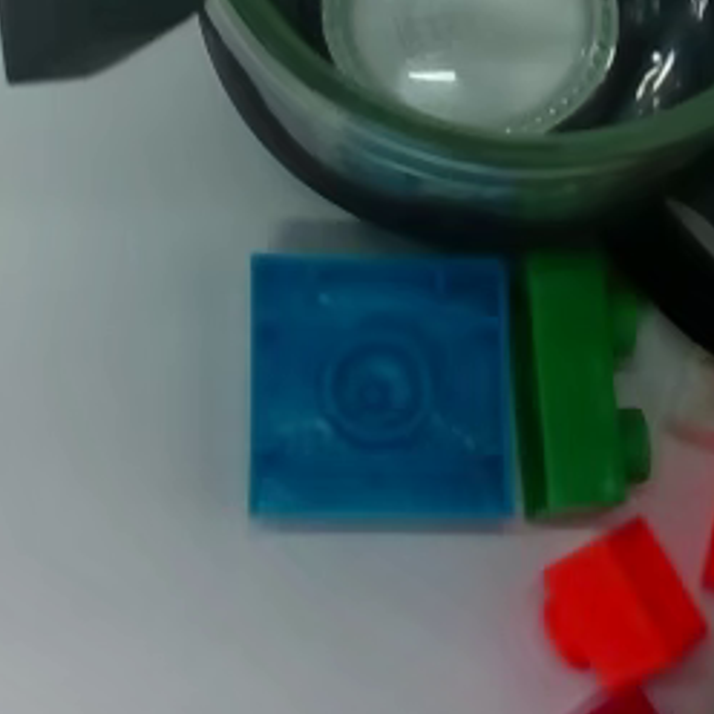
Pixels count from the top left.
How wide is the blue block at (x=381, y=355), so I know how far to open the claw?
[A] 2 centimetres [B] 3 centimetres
[B]
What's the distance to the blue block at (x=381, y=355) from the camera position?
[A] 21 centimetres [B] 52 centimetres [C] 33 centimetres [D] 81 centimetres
[A]
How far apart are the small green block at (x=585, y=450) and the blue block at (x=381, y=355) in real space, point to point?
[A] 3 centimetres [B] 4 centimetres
[A]
